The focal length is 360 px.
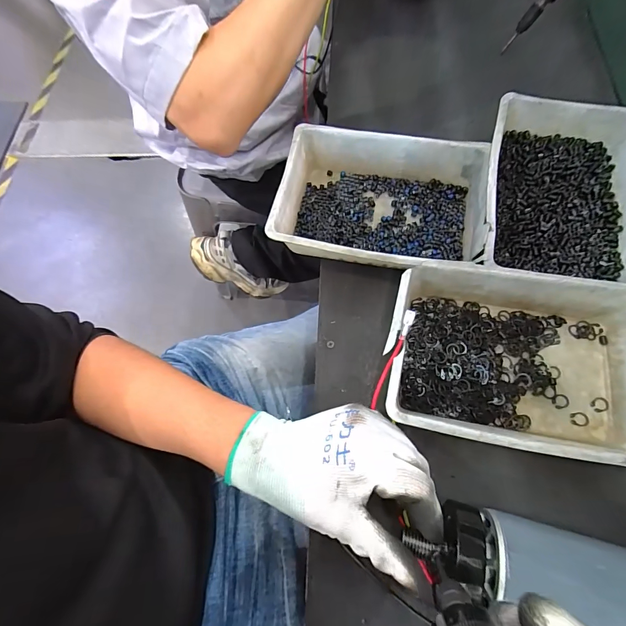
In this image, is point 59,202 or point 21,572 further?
point 59,202

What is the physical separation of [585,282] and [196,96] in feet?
1.254

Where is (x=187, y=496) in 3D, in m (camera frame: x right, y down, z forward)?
(-0.122, 0.179, 0.352)

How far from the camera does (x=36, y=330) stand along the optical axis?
0.298 meters

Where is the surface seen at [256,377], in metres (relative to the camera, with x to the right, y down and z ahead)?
(-0.079, 0.091, 0.508)

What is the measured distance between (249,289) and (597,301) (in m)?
0.773

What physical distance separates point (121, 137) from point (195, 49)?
4.730 feet

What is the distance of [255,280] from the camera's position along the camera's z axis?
3.066ft

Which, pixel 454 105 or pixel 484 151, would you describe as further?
pixel 454 105

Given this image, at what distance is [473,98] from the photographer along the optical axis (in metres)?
0.457

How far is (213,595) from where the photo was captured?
35.7 cm

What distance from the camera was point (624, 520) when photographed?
0.943 ft

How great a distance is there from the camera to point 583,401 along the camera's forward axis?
31.5cm

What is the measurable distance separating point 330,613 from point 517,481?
7.26 inches

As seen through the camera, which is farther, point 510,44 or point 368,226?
point 510,44

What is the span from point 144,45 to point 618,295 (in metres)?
0.459

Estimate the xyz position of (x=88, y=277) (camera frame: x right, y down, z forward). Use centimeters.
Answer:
(-79.2, -12.6, 127.4)

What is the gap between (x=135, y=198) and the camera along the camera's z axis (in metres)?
1.411

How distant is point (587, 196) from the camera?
14.60 inches

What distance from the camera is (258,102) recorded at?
365 mm

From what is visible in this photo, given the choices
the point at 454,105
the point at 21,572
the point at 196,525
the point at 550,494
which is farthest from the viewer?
the point at 454,105

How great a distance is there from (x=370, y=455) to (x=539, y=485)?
6.81 inches

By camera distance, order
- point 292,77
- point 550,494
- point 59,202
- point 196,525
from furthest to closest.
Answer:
point 59,202 → point 292,77 → point 196,525 → point 550,494
